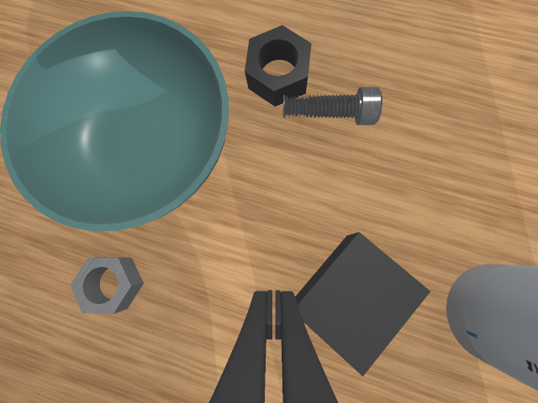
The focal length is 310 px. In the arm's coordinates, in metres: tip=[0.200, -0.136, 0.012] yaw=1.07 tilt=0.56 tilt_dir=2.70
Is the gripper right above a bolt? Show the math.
Bolt: pixel (339, 106)
Where the gripper would land: (276, 288)
Offset right in the image ≈ 0.032 m
Offset up in the image ≈ 0.089 m
Image right, in the arm's axes = (cos(yaw), sin(yaw)) = (cos(1.07), sin(1.07)) = (0.480, 0.877)
Image up, in the arm's axes = (-sin(yaw), cos(yaw)) = (-0.877, 0.480)
Move = offset right × image right + offset up × image up = 0.032 × (0.480, 0.877) + 0.089 × (-0.877, 0.480) = (-0.063, 0.071) m
Goal = tip + move = (0.200, -0.136) + (-0.063, 0.071) = (0.137, -0.065) m
Length of the move = √((-0.063)² + 0.071²) = 0.095 m
Lined up (within 0.02 m)? 0.095 ≥ 0.02, so no
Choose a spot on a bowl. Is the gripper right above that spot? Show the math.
Bowl: pixel (114, 121)
Where the gripper would land: (276, 288)
Offset right in the image ≈ -0.088 m
Offset up in the image ≈ 0.088 m
Image right, in the arm's axes = (cos(yaw), sin(yaw)) = (cos(1.07), sin(1.07)) = (0.480, 0.877)
Image up, in the arm's axes = (-sin(yaw), cos(yaw)) = (-0.877, 0.480)
Move = offset right × image right + offset up × image up = -0.088 × (0.480, 0.877) + 0.088 × (-0.877, 0.480) = (-0.119, -0.035) m
Goal = tip + move = (0.200, -0.136) + (-0.119, -0.035) = (0.081, -0.171) m
Length of the move = √((-0.119)² + (-0.035)²) = 0.124 m
Lined up (within 0.02 m)? 0.124 ≥ 0.02, so no
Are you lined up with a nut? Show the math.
Nut: pixel (92, 289)
Where the gripper would land: (276, 288)
Offset right in the image ≈ -0.091 m
Offset up in the image ≈ -0.001 m
Image right, in the arm's axes = (cos(yaw), sin(yaw)) = (cos(1.07), sin(1.07)) = (0.480, 0.877)
Image up, in the arm's axes = (-sin(yaw), cos(yaw)) = (-0.877, 0.480)
Move = offset right × image right + offset up × image up = -0.091 × (0.480, 0.877) + (-0.001) × (-0.877, 0.480) = (-0.043, -0.080) m
Goal = tip + move = (0.200, -0.136) + (-0.043, -0.080) = (0.157, -0.216) m
Length of the move = √((-0.043)² + (-0.080)²) = 0.091 m
Lined up (within 0.02 m)? 0.091 ≥ 0.02, so no
